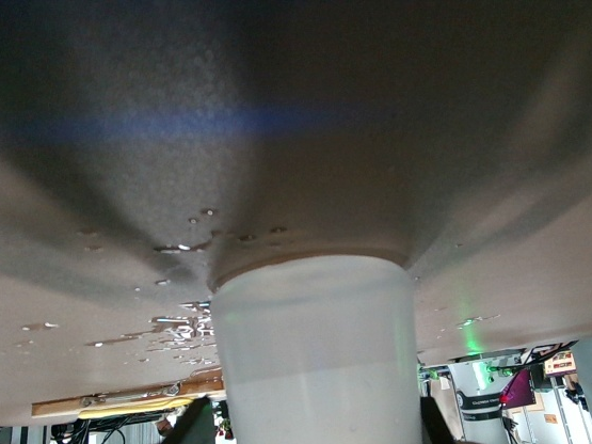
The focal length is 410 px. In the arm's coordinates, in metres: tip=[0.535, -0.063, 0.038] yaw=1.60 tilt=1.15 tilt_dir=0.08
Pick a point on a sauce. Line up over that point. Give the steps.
Sauce: pixel (318, 374)
Going straight down, the gripper lands at: (303, 299)
Error right in the picture ≈ 0.006 m
Error up in the picture ≈ 0.057 m (as if seen from straight overhead; perspective puts the point's pixel below the landing spot)
Picture right, in the arm's axes = (cos(yaw), sin(yaw)) = (cos(1.60), sin(1.60)) = (-0.029, 1.000)
Picture up, in the arm's axes = (-sin(yaw), cos(yaw)) = (-1.000, -0.029)
Move = error right × picture right + error up × picture up = 0.006 × (-0.029, 1.000) + 0.057 × (-1.000, -0.029) = (-0.057, 0.004) m
Goal = tip + move = (0.535, -0.063) + (-0.057, 0.004) = (0.478, -0.059) m
Length of the move = √((-0.057)² + 0.004²) = 0.057 m
Already lined up (within 0.02 m)? 0.057 ≥ 0.02, so no
